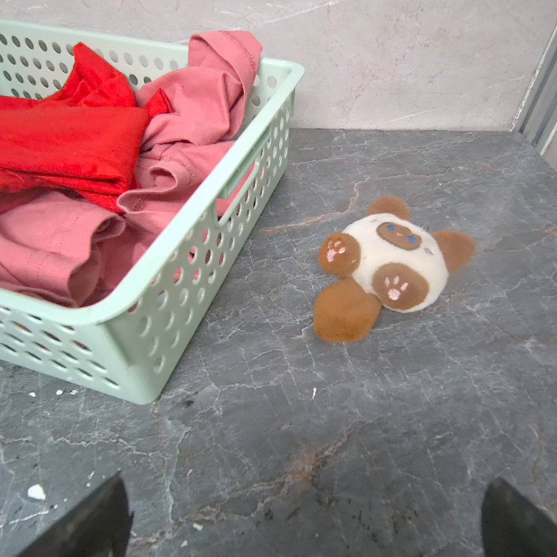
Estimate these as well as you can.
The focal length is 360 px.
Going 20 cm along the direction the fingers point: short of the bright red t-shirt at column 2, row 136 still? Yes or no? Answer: no
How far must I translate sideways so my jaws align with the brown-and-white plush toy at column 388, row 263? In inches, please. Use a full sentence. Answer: The side offset from the fingertips to the brown-and-white plush toy at column 388, row 263 works out to 2.0 in to the right.
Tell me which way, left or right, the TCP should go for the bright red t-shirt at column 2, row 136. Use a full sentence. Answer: To bring the tool in line with the bright red t-shirt at column 2, row 136, nudge it left.
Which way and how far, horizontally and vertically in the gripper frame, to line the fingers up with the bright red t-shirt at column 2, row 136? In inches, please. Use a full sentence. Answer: The gripper should go 6.9 in to the left and 2.7 in up.
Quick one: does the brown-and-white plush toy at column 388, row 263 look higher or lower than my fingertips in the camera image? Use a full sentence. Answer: In the camera image, the brown-and-white plush toy at column 388, row 263 appears higher than the fingertips.
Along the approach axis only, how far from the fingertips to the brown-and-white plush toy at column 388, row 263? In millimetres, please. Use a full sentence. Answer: Looking down the gripper's axis, the fingertips are behind the brown-and-white plush toy at column 388, row 263 by 135 mm.
